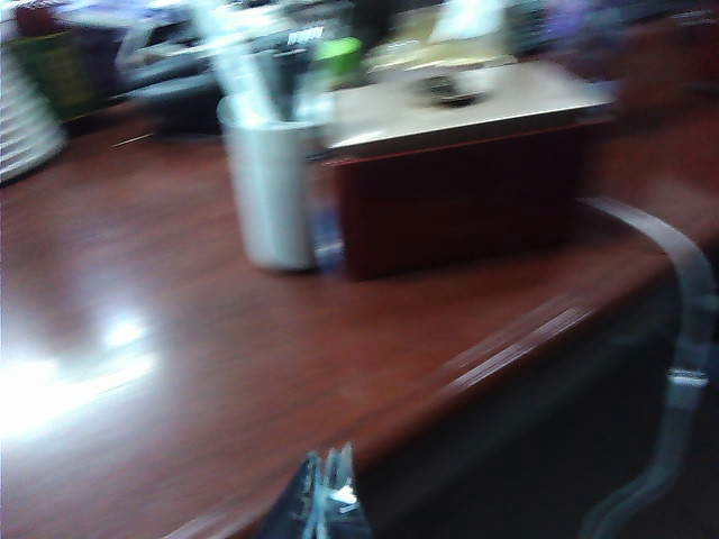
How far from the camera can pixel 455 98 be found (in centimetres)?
29.6

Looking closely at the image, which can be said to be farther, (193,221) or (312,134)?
(193,221)

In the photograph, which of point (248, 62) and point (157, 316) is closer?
point (248, 62)

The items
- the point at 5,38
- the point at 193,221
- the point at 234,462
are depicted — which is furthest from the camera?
the point at 5,38

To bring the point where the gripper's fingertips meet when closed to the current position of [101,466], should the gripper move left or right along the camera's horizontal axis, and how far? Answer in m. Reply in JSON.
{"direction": "left", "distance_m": 0.110}

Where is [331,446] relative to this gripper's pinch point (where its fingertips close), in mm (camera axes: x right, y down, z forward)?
(-6, 43, 134)

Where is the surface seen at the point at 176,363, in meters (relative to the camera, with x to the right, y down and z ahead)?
(-0.103, 0.052, 0.280)

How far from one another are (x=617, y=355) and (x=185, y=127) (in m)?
0.46

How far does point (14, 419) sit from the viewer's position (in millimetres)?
257

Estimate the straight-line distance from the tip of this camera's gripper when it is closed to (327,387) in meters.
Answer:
0.16

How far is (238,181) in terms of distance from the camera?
0.45 meters

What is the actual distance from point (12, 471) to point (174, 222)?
0.700ft

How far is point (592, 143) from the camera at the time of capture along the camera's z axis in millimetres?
295

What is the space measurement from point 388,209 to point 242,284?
0.11 m

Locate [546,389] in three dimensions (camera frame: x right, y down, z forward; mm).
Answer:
(99, 66, 280)

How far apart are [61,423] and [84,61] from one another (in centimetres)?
53.7

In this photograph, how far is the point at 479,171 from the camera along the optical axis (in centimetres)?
29.3

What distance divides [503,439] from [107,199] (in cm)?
37.6

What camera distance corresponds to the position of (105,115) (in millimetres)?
632

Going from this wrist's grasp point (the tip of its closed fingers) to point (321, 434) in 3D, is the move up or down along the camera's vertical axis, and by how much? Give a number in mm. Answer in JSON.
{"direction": "down", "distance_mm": 39}

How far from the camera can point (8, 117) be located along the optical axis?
0.50m

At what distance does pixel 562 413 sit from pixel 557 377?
1.07 inches

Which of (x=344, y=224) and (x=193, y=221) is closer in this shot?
(x=344, y=224)

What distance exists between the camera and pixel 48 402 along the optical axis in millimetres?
264

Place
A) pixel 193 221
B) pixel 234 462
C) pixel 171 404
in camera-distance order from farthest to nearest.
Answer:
pixel 193 221 > pixel 171 404 > pixel 234 462

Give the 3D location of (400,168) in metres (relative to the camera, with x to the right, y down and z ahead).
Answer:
(0.019, -0.055, 0.282)

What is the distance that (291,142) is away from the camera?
283 mm
